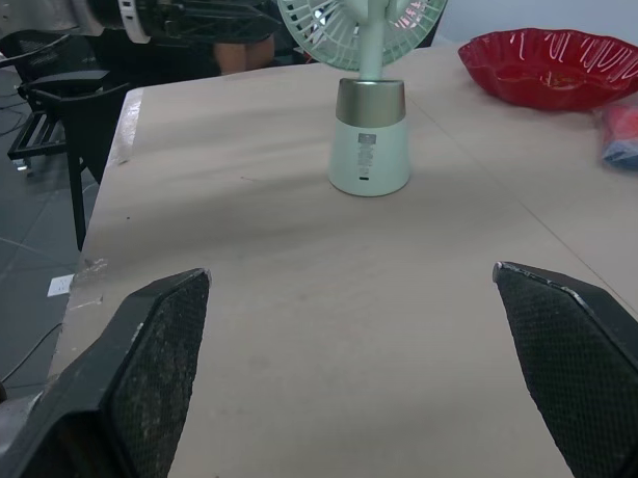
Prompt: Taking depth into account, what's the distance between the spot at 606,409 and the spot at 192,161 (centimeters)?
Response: That's roughly 45.0 cm.

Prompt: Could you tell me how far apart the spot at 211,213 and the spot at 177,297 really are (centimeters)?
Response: 30.9 cm

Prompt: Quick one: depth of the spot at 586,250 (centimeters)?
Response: Around 31.4 cm.

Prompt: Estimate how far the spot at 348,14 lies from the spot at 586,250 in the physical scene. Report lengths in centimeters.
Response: The distance is about 26.0 cm.

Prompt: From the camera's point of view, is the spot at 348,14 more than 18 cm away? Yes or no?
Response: Yes

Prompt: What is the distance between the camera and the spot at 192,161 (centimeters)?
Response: Roughly 45.8 cm.

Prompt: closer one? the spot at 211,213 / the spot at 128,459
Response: Going with the spot at 128,459.

